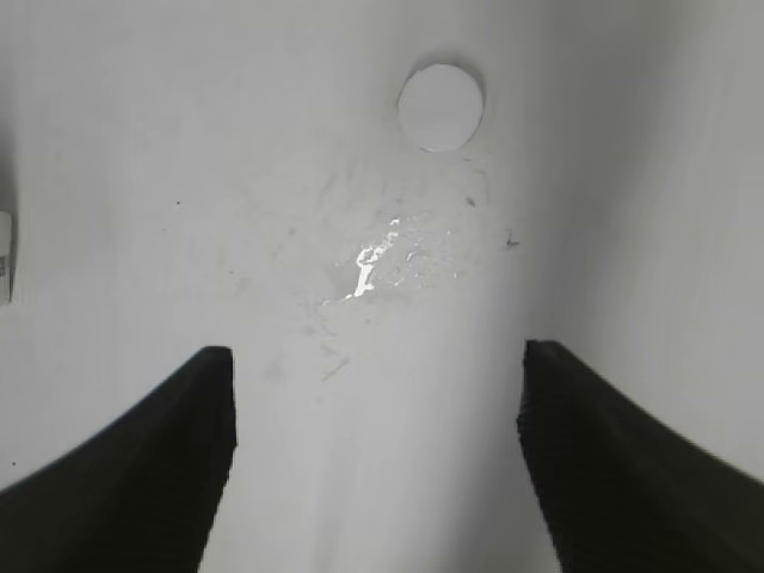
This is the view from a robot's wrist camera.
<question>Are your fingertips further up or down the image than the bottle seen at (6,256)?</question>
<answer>down</answer>
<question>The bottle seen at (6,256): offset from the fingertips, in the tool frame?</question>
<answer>198 mm left; 55 mm down; 199 mm forward</answer>
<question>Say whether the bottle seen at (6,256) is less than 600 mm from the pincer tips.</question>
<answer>yes</answer>
